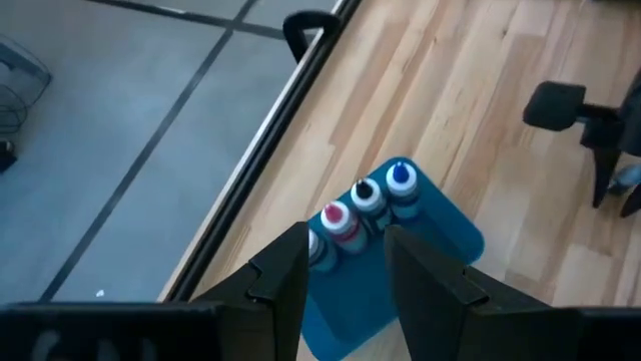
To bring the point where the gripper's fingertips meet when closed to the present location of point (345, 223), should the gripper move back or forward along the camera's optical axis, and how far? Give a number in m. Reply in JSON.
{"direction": "forward", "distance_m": 0.199}

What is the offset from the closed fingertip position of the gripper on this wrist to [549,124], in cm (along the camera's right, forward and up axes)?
(20.3, 19.3, 7.5)

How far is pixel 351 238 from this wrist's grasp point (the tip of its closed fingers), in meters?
0.228

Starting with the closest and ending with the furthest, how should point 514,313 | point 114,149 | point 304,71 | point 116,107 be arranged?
point 514,313, point 304,71, point 114,149, point 116,107

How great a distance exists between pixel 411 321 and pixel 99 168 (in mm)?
2239

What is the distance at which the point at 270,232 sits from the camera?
0.432m

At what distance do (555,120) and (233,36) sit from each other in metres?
2.118

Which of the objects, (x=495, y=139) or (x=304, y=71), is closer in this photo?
(x=495, y=139)

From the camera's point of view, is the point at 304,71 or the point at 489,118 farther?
the point at 304,71

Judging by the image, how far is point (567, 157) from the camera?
14.39 inches

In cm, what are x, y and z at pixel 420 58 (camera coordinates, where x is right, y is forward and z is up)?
(14.5, 48.3, 18.7)

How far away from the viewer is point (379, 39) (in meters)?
0.521

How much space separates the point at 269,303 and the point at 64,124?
2743 mm

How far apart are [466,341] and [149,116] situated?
221.8 centimetres

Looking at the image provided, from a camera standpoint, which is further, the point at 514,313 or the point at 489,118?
the point at 489,118

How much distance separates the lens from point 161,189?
1689mm

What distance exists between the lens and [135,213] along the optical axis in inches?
65.72

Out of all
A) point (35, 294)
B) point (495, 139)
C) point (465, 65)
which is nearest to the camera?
point (495, 139)

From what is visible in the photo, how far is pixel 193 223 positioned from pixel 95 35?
2.040 meters

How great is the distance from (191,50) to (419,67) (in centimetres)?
204.3

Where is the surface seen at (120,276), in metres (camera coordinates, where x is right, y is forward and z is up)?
(-0.967, 1.536, -0.440)

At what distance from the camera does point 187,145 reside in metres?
1.765

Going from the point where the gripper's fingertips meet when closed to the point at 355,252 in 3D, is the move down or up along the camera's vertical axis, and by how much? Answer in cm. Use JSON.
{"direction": "down", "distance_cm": 5.9}

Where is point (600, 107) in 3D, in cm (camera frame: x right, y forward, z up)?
(25.4, 29.4, 7.0)

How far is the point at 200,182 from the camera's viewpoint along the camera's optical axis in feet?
5.376

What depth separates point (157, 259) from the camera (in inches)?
59.78

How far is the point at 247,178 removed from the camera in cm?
46.1
